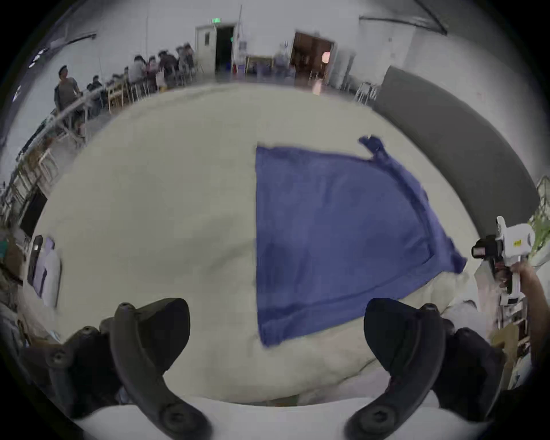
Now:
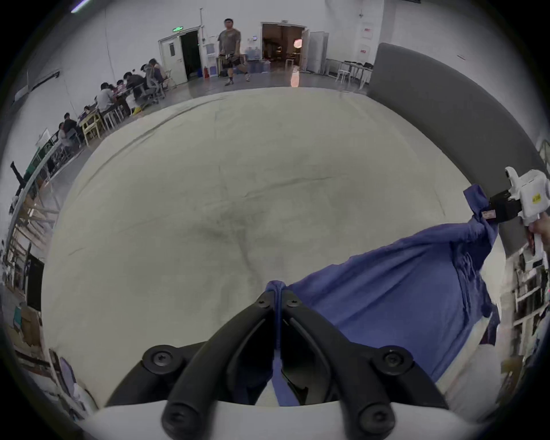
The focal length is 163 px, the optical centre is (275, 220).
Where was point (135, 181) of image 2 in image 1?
[184, 120]
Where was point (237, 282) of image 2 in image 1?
[253, 163]
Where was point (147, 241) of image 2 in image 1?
[193, 143]
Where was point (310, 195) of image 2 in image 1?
[307, 141]
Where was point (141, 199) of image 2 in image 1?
[190, 127]
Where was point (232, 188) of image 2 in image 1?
[258, 130]
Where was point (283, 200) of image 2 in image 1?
[289, 139]
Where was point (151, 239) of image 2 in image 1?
[197, 143]
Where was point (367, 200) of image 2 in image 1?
[346, 153]
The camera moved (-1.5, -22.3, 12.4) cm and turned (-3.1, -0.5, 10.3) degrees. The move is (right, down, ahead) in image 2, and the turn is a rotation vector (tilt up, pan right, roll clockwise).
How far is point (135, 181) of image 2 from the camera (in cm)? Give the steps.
Match in image 1: (184, 120)
Lens distortion: too large to triangulate
Estimated depth ≈ 32.8 cm
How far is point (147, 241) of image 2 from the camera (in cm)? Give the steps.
Match in image 1: (193, 143)
Lens distortion: too large to triangulate
Estimated depth ≈ 24.3 cm
